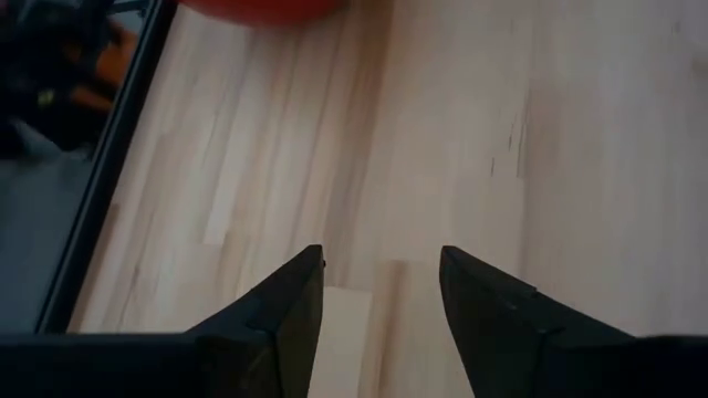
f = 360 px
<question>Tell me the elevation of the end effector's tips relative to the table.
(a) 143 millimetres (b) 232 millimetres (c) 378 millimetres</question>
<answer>a</answer>
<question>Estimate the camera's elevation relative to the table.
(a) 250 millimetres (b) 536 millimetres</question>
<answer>a</answer>
